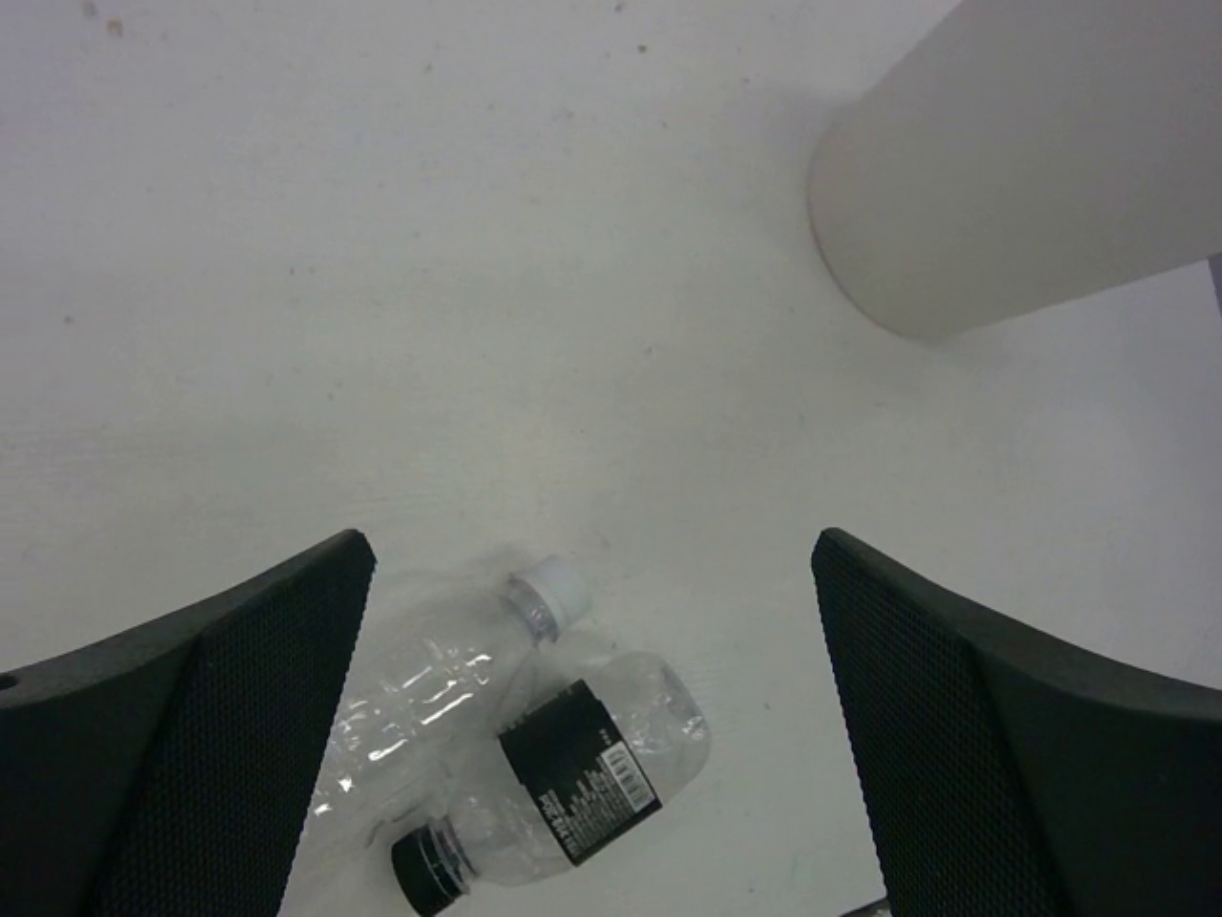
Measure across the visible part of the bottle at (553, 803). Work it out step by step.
True size ≈ 5.7 cm
Edge pixels: (504, 733), (589, 855)
Size in the image = √((589 - 504)² + (855 - 733)²) = 149 px
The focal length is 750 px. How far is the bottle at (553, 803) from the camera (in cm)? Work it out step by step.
Depth = focal length · true size / size in the image = 750 · 5.7 / 149 = 28.7 cm
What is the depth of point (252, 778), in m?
0.110
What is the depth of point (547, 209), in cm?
38.6
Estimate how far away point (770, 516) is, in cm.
41.1
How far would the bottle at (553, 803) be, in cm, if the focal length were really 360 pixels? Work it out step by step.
Depth = focal length · true size / size in the image = 360 · 5.7 / 149 = 13.8 cm
